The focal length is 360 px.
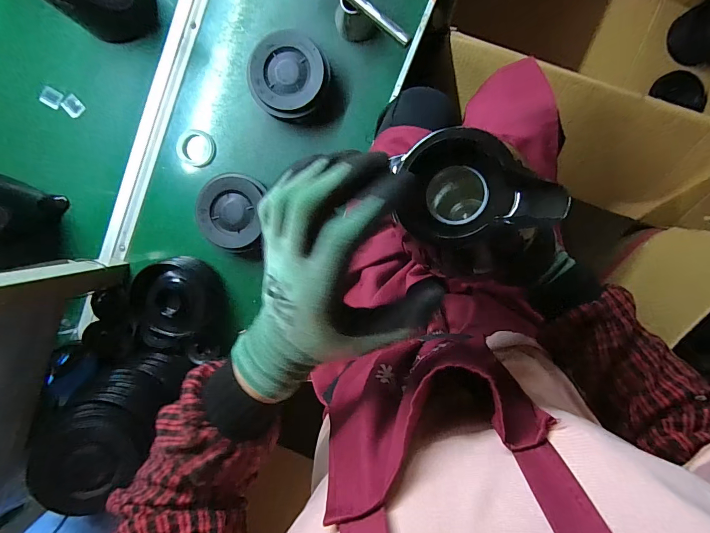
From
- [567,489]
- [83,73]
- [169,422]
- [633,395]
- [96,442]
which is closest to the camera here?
[567,489]

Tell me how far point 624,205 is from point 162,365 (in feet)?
2.884

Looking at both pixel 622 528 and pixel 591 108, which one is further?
pixel 591 108

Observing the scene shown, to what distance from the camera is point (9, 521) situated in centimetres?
58.9

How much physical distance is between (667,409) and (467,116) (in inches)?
15.43

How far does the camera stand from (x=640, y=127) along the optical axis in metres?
0.566

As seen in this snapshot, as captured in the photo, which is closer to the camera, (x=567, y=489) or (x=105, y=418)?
(x=567, y=489)

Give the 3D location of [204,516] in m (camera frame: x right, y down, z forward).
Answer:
(-0.118, 0.195, 0.280)

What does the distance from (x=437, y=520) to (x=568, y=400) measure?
0.247 metres

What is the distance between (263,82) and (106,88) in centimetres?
27.2

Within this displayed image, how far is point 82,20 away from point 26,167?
267mm

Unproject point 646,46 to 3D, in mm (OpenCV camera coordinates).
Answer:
(680, -513, 838)

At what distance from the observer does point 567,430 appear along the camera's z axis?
0.236 metres

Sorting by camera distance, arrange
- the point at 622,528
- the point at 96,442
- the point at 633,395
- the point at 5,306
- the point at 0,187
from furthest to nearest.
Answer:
the point at 0,187 → the point at 5,306 → the point at 96,442 → the point at 633,395 → the point at 622,528

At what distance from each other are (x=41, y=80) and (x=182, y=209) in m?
0.283

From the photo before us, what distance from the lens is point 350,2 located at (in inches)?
19.09

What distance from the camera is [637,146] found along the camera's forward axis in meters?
0.585

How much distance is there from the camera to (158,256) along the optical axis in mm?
640

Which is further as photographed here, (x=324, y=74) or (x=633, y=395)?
(x=324, y=74)

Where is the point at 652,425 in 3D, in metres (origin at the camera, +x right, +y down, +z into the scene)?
(0.266, 0.142, 0.322)

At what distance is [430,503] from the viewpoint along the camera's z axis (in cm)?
20.6

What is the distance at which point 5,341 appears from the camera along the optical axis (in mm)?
488

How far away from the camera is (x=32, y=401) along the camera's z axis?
0.577m
